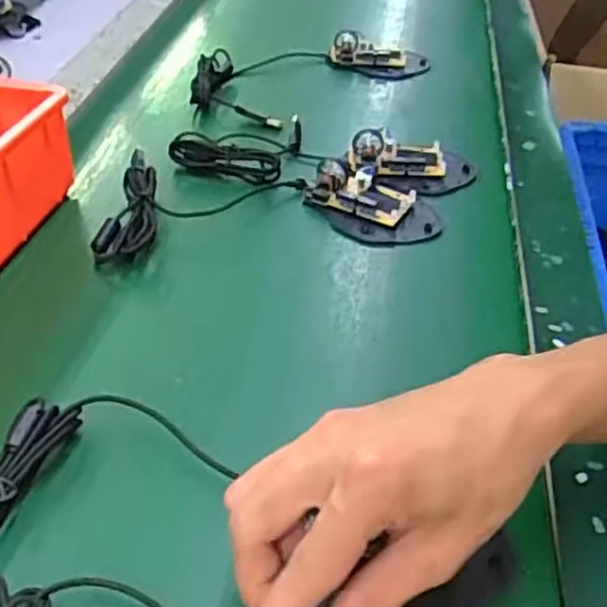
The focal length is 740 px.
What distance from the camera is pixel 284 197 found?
1.896 feet

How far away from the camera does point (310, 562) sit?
27.9 cm

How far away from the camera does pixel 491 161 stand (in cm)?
63.0

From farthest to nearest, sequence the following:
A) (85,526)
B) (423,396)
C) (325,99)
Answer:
(325,99), (85,526), (423,396)

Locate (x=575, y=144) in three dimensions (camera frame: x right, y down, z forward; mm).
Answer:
(297, -173, 811)

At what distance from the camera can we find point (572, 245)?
544 millimetres

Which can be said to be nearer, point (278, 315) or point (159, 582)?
point (159, 582)

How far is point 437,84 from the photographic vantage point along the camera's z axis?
743 mm

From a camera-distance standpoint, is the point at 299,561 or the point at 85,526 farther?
the point at 85,526

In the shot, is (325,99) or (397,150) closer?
(397,150)

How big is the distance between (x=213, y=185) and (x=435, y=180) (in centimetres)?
18.0

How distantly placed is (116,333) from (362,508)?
0.278 m

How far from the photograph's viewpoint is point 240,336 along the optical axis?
51.8 centimetres

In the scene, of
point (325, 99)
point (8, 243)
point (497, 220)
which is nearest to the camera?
point (8, 243)

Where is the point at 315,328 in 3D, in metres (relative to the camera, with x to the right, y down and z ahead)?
(0.009, 0.018, 0.523)

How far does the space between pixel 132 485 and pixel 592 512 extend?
0.794ft

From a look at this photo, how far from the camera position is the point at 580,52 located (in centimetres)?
121.4

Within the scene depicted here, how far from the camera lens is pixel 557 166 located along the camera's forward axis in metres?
0.621

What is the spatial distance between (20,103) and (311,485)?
0.396 m

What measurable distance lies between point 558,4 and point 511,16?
34.5 centimetres

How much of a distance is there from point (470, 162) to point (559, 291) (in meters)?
0.164

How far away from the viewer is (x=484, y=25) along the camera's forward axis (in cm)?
87.7

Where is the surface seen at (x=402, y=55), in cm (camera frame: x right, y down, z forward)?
(10.4, -26.0, 76.8)
